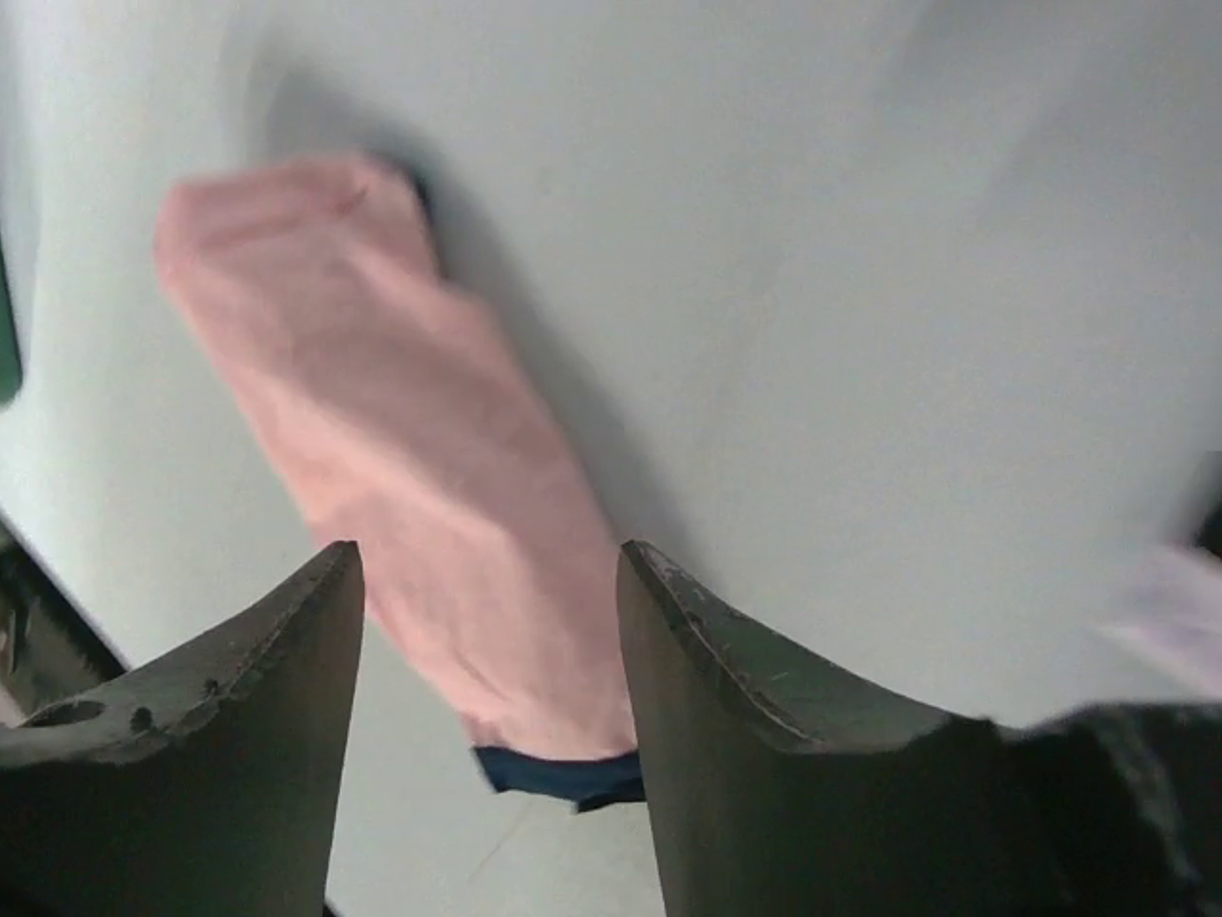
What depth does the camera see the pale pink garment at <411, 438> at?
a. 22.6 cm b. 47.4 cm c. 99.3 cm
a.
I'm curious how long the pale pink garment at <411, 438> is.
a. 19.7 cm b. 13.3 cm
a.
